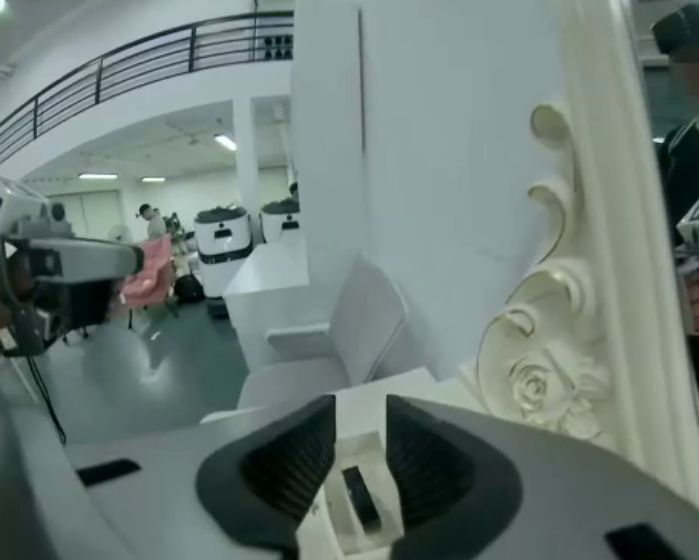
- In this picture, how far from the camera is the point at (224, 333)?
- approximately 195.5 centimetres
- Which one's nearer, the point at (262, 398) or the point at (462, 141)?
- the point at (462, 141)
- Please report the distance between the lens and the point at (425, 318).
- approximately 51.8 centimetres
- Which one is closer up, the point at (256, 301) or the point at (551, 224)?
- the point at (551, 224)
- So how far away from us is the point at (206, 335) in this picture?
- approximately 193.8 centimetres
